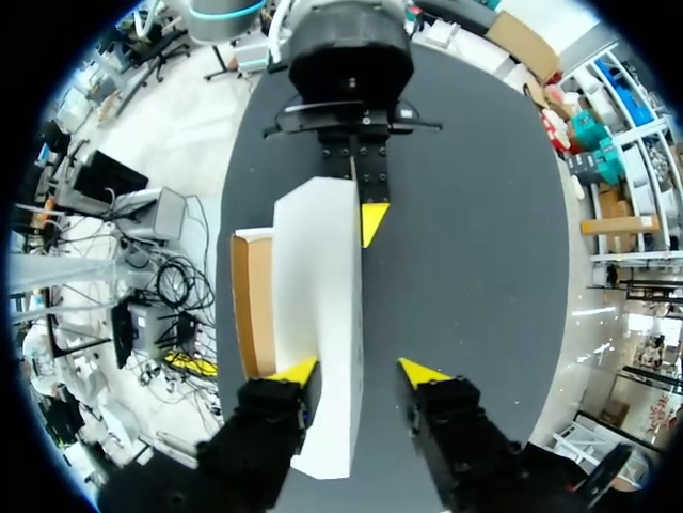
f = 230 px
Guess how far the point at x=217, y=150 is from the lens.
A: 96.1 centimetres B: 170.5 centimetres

A: 96.1 centimetres

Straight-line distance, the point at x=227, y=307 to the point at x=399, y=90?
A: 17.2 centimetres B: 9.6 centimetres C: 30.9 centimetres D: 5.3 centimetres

C: 30.9 centimetres

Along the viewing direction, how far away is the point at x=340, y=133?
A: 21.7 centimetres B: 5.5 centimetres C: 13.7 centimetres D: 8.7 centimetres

C: 13.7 centimetres

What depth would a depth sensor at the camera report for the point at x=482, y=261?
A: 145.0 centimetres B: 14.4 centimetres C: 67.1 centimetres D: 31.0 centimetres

D: 31.0 centimetres

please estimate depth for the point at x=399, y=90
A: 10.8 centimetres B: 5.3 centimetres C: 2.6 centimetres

A: 10.8 centimetres

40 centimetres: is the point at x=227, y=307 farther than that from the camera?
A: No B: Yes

A: No

